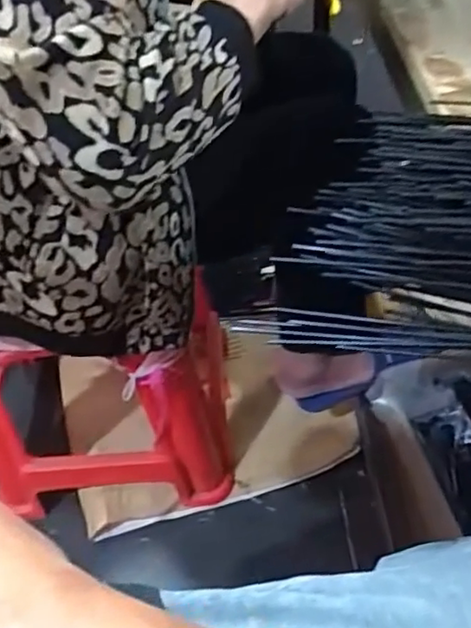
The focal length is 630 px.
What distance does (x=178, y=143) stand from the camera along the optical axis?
468 mm

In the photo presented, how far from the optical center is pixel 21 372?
1219 mm

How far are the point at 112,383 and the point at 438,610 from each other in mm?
934

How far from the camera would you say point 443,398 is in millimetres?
914

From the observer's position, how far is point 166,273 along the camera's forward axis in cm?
66.4

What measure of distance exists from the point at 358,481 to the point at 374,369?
26.9 cm

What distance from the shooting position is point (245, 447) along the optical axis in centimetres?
108.9

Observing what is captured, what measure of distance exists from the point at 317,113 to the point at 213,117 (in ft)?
0.951

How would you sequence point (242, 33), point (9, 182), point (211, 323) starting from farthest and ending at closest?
1. point (211, 323)
2. point (9, 182)
3. point (242, 33)

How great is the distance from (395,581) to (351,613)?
3.2cm

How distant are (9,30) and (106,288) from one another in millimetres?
279

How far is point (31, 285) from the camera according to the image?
2.062ft

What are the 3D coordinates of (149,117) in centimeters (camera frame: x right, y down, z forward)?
(-5.9, -13.5, 44.1)

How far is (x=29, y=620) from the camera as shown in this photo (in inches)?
7.11

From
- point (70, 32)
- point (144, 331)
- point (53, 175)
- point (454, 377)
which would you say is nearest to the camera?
point (70, 32)

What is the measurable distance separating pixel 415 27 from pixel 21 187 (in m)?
0.390

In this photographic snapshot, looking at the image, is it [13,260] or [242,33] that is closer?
[242,33]

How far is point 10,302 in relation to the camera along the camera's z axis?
0.668 m

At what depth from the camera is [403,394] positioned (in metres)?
0.932

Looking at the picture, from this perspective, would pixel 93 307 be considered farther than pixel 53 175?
Yes

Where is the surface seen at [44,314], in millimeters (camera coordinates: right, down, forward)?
(-194, 1, 659)

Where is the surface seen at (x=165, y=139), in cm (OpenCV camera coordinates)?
(-4.9, -12.5, 45.8)

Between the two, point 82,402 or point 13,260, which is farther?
point 82,402
